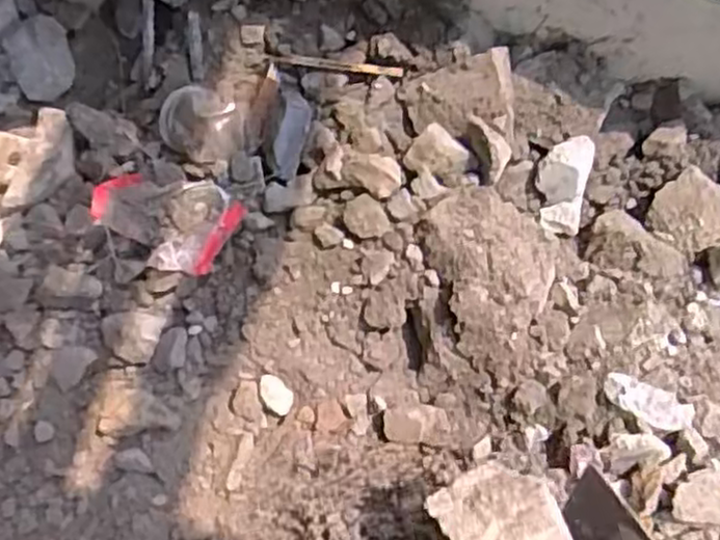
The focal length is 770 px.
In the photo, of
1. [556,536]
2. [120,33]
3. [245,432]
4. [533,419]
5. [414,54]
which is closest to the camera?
[556,536]

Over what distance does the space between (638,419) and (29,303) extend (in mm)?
567

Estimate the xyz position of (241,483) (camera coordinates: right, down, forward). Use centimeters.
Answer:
(-11.0, 19.9, 71.4)

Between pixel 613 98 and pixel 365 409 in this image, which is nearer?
pixel 365 409

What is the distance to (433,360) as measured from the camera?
0.713 meters

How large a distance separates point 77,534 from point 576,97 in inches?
26.13

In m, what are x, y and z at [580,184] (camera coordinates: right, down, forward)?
(0.232, -0.090, 0.810)

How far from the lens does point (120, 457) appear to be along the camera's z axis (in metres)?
0.735

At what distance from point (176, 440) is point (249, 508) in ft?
0.357

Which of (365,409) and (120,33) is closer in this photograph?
(365,409)

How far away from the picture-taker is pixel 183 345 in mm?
763

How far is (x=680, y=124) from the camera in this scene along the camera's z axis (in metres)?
0.812

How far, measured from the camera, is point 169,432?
754 mm

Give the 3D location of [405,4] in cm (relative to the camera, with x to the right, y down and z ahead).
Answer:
(4.9, -28.5, 82.4)

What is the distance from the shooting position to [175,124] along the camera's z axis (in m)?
0.801

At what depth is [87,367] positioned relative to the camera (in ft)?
2.538

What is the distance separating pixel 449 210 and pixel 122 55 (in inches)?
18.27

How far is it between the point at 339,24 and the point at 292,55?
6.3cm

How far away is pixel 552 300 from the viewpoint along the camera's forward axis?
70.0 cm

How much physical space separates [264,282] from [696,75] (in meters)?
0.492

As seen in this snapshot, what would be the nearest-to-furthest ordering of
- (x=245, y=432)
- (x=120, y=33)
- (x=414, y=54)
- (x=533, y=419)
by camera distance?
(x=533, y=419)
(x=245, y=432)
(x=414, y=54)
(x=120, y=33)

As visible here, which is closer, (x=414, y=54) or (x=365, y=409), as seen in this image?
(x=365, y=409)

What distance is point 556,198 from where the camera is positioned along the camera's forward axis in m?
0.830
